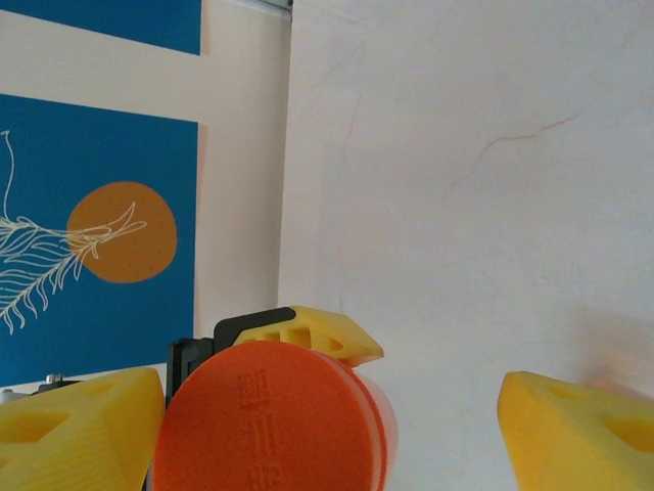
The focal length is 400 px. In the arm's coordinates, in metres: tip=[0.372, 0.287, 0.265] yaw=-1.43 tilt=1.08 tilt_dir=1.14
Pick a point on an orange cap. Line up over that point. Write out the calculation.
Orange cap: pixel (276, 416)
Where the gripper would land: (330, 389)
Error right in the image: about 0.003 m
Error up in the image: about -0.002 m
Image right, in the arm's axes = (cos(yaw), sin(yaw)) = (cos(-1.43), sin(-1.43)) = (0.140, -0.990)
Image up, in the arm's axes = (-sin(yaw), cos(yaw)) = (0.990, 0.140)
Move = error right * image right + error up * image up = 0.003 * (0.140, -0.990) + (-0.002) * (0.990, 0.140) = (-0.002, -0.003) m
Goal = tip + move = (0.372, 0.287) + (-0.002, -0.003) = (0.370, 0.284) m
Length of the move = sqrt((-0.002)^2 + (-0.003)^2) = 0.004 m
Lined up already (within 0.02 m)? 0.004 < 0.02, so yes
